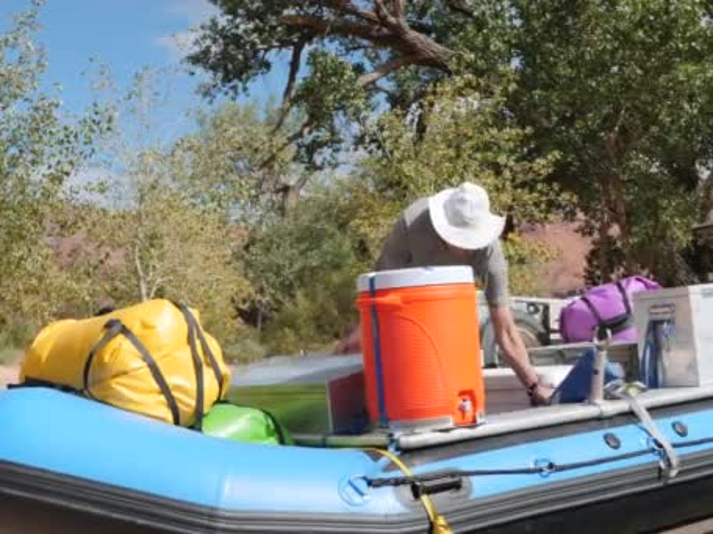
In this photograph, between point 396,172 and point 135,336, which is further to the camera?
point 396,172

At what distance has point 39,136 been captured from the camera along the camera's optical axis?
17114 mm

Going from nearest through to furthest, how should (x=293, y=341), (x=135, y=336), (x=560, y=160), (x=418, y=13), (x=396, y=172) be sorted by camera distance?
1. (x=135, y=336)
2. (x=396, y=172)
3. (x=560, y=160)
4. (x=418, y=13)
5. (x=293, y=341)

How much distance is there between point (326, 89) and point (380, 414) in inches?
634

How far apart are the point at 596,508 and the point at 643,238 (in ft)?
49.0

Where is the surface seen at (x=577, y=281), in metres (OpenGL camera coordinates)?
(8.20, -0.55, -46.23)

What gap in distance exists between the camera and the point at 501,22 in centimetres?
1902

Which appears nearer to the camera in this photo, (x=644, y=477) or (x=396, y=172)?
(x=644, y=477)

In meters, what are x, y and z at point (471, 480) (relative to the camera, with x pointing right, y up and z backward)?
(0.43, -0.80, -4.67)

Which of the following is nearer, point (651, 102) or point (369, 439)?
point (369, 439)

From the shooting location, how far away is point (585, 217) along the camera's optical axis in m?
22.0

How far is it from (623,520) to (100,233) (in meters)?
16.3

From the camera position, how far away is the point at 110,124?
1871 centimetres

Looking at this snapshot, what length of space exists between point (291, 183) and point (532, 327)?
2010 centimetres

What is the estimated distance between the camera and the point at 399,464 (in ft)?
15.0

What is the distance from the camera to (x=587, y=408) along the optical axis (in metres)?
5.22

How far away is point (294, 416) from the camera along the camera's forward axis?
5.35 meters

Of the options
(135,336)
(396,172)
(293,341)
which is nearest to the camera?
(135,336)

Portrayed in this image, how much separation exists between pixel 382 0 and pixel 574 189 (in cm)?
497

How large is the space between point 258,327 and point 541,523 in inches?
1019

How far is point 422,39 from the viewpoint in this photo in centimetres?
2194

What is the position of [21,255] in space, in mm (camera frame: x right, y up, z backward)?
(-4540, 159, -16992)

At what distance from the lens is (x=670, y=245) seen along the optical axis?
19460 mm
